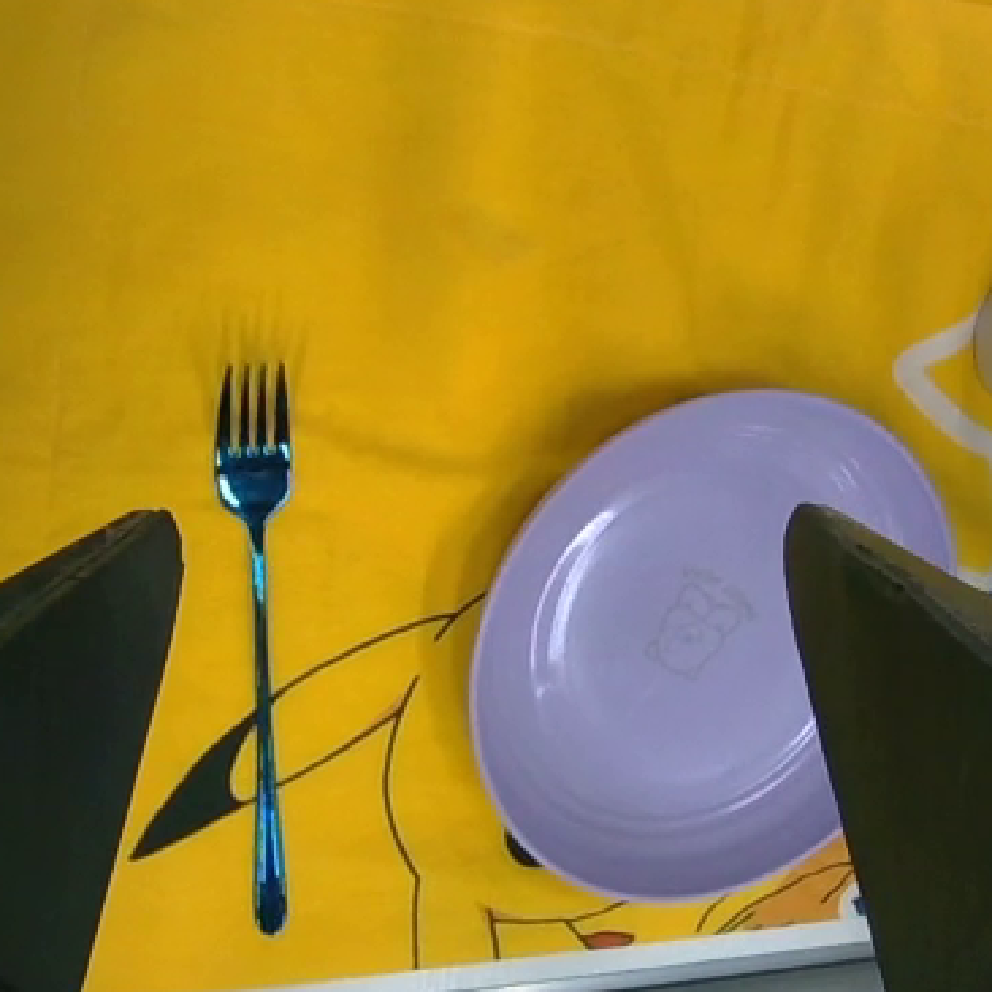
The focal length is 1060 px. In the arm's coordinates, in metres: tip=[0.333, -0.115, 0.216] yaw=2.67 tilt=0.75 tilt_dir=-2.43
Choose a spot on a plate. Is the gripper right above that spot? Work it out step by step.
Plate: at (641, 716)
Spot straight below the gripper: (278, 347)
Offset right in the image ≈ 0.130 m
Offset up in the image ≈ -0.148 m
Image right, in the arm's axes = (cos(yaw), sin(yaw)) = (cos(2.67), sin(2.67)) = (-0.891, 0.454)
Image up, in the arm's axes = (-sin(yaw), cos(yaw)) = (-0.454, -0.891)
Move = offset right × image right + offset up × image up = 0.130 × (-0.891, 0.454) + (-0.148) × (-0.454, -0.891) = (-0.049, 0.191) m
Target = tip + move = (0.333, -0.115) + (-0.049, 0.191) = (0.284, 0.076) m
Distance to move = √((-0.049)² + 0.191²) = 0.197 m
Lined up (within 0.02 m)? 0.197 ≥ 0.02, so no
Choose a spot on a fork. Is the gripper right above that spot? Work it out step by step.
Fork: at (250, 453)
Spot straight below the gripper: (278, 347)
Offset right in the image ≈ -0.010 m
Offset up in the image ≈ -0.033 m
Image right, in the arm's axes = (cos(yaw), sin(yaw)) = (cos(2.67), sin(2.67)) = (-0.891, 0.454)
Image up, in the arm's axes = (-sin(yaw), cos(yaw)) = (-0.454, -0.891)
Move = offset right × image right + offset up × image up = -0.010 × (-0.891, 0.454) + (-0.033) × (-0.454, -0.891) = (0.024, 0.025) m
Target = tip + move = (0.333, -0.115) + (0.024, 0.025) = (0.357, -0.090) m
Distance to move = √(0.024² + 0.025²) = 0.035 m
Lined up (within 0.02 m)? 0.035 ≥ 0.02, so no
